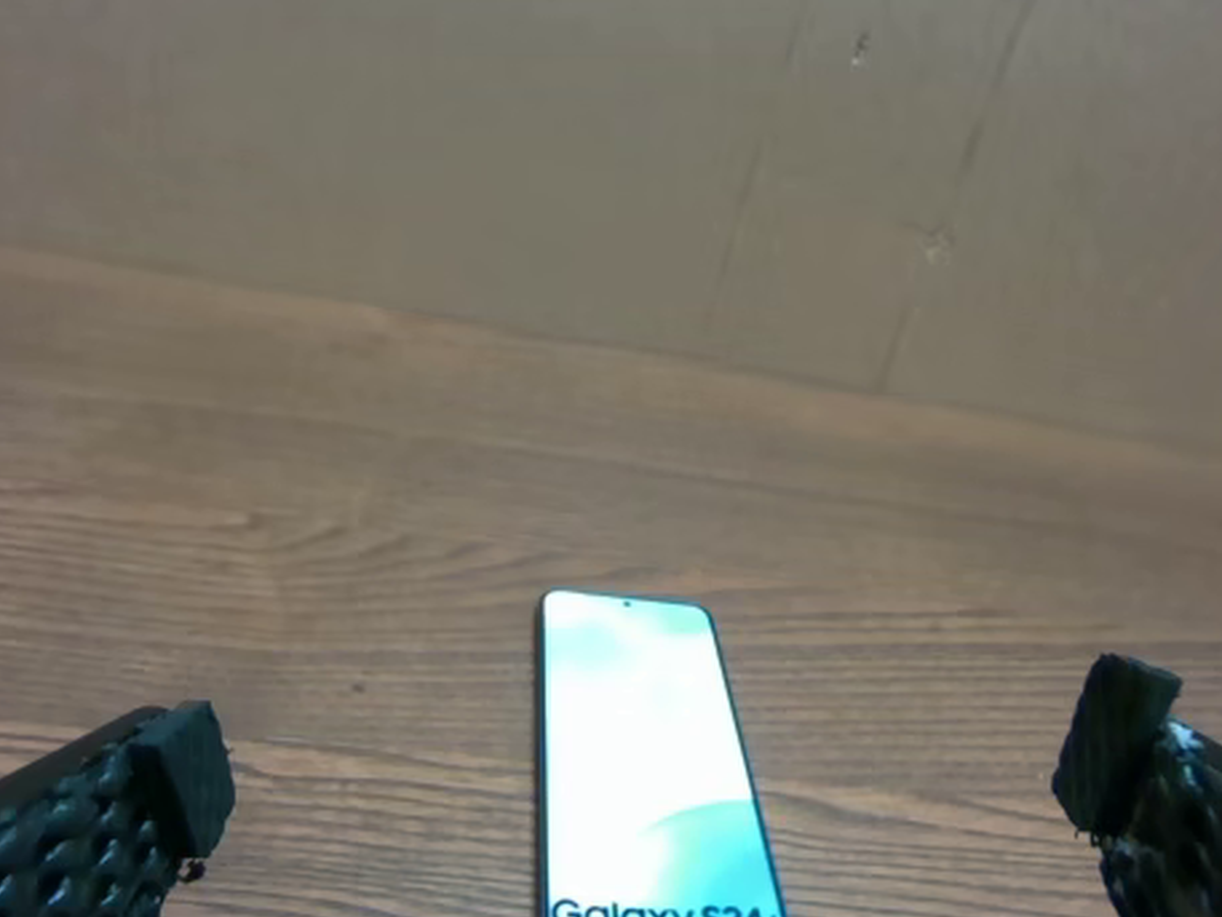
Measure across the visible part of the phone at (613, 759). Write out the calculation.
Physical size ≈ 7.3 cm
Opposite edges: (542, 760), (745, 758)
Apparent size = √((745 - 542)² + (760 - 758)²) = 203 px
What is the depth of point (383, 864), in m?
0.257
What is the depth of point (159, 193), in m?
0.539
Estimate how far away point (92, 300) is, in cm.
50.0
